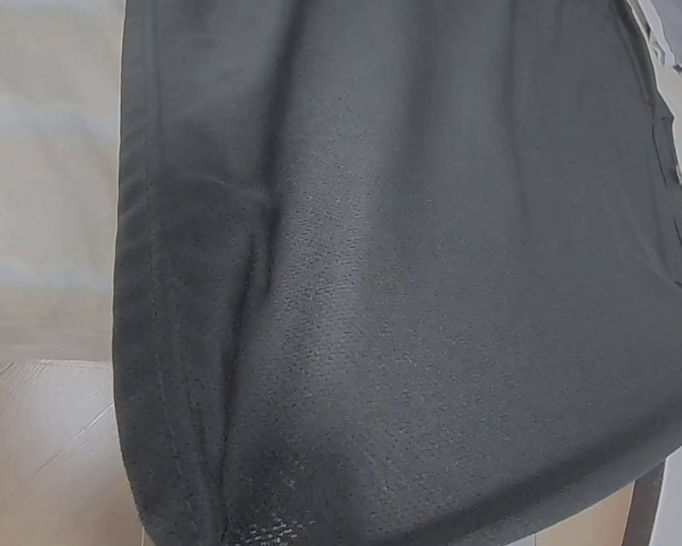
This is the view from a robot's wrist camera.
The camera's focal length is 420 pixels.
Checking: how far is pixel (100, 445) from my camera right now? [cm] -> about 48.6 cm
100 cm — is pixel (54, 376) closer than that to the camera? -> yes
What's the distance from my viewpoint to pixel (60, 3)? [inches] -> about 6.6 in
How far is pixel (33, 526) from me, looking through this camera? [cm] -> about 40.9 cm
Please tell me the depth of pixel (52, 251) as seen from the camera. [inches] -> about 6.1 in
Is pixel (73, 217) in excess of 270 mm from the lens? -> no
